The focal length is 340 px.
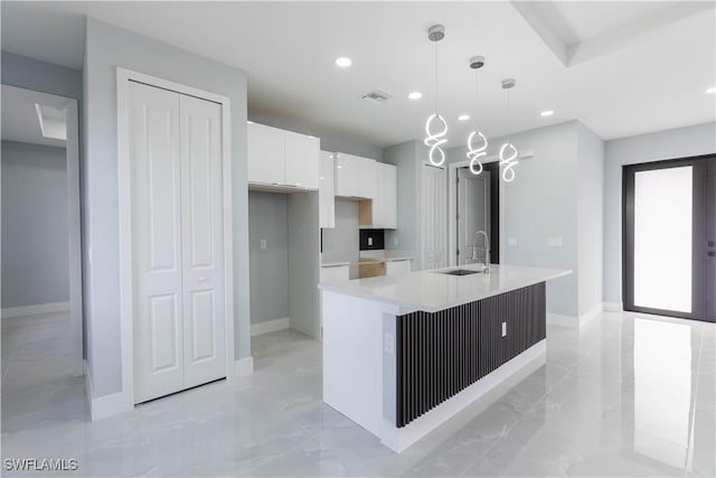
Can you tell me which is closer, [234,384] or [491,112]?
[234,384]

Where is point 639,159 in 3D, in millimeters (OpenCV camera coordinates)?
(4293, -1212, 5160)

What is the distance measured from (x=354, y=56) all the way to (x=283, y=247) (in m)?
2.56

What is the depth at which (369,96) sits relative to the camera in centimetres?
355

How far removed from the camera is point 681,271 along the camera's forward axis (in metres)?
4.89

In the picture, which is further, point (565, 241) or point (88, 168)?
point (565, 241)

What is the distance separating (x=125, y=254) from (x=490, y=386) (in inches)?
116

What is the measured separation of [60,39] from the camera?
98.2 inches

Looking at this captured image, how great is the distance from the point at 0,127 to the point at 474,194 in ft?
23.5

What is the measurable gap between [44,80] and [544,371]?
5.03 m

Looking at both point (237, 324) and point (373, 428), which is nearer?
point (373, 428)

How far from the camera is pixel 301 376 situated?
3037 millimetres

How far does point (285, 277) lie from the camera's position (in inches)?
178

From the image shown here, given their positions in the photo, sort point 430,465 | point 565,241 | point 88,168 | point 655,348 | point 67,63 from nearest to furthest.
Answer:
point 430,465 < point 88,168 < point 67,63 < point 655,348 < point 565,241

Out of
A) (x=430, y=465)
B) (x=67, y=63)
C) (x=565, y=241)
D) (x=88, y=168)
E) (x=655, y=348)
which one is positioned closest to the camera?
(x=430, y=465)

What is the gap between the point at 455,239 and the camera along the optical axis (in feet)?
18.9

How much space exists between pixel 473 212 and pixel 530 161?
150cm

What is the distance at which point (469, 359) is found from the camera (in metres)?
2.46

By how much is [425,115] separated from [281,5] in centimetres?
245

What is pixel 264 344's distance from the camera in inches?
154

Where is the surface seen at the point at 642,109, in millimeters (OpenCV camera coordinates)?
(3400, -1550, 4039)

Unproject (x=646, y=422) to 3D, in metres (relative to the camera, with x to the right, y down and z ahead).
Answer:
(1.91, 1.21, 2.24)

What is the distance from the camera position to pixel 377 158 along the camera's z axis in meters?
5.60
